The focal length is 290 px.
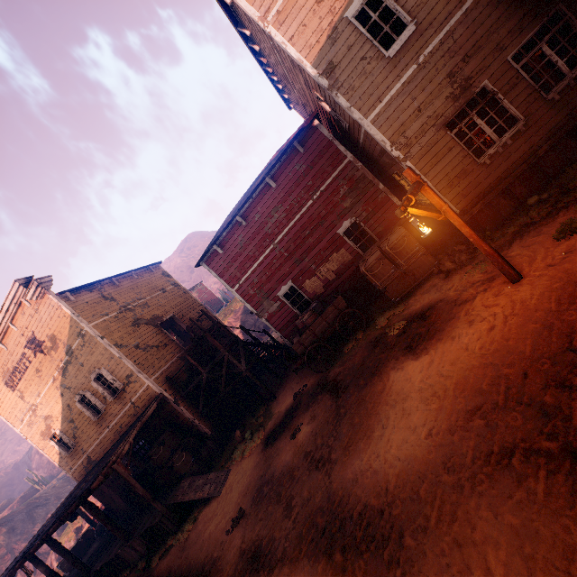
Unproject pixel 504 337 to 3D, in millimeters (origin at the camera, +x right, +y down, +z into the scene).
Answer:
(3997, 909, 5340)

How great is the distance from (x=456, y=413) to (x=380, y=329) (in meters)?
5.21

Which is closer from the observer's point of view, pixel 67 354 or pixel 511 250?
pixel 511 250

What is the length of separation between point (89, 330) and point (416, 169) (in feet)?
51.0

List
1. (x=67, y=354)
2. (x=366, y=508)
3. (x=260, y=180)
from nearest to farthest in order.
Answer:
(x=366, y=508) → (x=260, y=180) → (x=67, y=354)

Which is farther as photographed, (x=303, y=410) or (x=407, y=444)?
(x=303, y=410)

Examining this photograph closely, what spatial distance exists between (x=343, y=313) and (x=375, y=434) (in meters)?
5.33

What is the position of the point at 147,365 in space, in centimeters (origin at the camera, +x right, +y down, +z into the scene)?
(-722, 394, 1476)

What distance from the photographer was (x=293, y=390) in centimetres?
1259

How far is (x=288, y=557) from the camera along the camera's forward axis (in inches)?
219

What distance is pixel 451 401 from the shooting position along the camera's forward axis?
520 centimetres

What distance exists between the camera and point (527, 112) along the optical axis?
7.65m

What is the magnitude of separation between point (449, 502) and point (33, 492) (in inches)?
3117

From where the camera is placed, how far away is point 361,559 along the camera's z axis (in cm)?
434

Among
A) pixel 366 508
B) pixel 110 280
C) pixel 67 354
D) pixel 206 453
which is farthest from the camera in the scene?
pixel 110 280

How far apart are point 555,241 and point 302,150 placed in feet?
28.8

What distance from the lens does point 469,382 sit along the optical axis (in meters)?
5.21

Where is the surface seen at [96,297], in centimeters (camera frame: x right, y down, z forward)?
(-1037, 51, 1554)

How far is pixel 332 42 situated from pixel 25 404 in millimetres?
22867

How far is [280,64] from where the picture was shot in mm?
10805

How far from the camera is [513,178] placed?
26.3 ft

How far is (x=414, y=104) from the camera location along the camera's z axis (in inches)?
319

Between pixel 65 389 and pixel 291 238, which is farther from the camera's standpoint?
pixel 65 389
